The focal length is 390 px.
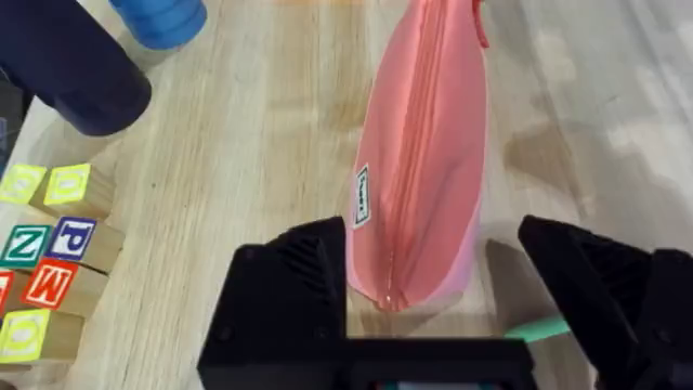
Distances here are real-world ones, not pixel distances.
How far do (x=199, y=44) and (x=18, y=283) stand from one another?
0.245 m

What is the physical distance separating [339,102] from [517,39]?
16.1 centimetres

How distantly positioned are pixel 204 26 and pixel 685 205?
42.0 centimetres

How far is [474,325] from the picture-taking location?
241 millimetres

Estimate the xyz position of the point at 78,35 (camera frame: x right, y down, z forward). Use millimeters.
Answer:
(-192, -118, 285)

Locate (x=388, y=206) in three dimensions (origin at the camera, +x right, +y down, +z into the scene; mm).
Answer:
(22, 4, 191)

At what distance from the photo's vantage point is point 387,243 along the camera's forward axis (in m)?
0.190

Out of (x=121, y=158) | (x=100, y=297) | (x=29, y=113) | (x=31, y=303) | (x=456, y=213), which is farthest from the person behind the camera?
(x=29, y=113)

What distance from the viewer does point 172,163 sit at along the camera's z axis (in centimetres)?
31.9

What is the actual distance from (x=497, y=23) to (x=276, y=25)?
0.659 ft

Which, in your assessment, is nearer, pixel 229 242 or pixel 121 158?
pixel 229 242

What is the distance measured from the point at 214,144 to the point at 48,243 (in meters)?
0.133

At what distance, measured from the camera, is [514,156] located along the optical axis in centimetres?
28.8

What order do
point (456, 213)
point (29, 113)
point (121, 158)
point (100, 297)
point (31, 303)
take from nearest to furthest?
point (456, 213)
point (31, 303)
point (100, 297)
point (121, 158)
point (29, 113)

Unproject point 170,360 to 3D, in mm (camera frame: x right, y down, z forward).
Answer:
(-111, 103, 252)

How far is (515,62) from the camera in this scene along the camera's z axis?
0.325 meters

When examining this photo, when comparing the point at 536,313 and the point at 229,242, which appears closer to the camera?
the point at 536,313

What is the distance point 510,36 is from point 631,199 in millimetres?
166

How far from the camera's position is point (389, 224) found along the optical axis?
188mm

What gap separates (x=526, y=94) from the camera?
31.0cm

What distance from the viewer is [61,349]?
249mm

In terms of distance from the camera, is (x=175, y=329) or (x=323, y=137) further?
(x=323, y=137)

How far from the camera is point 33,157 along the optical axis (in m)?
0.338
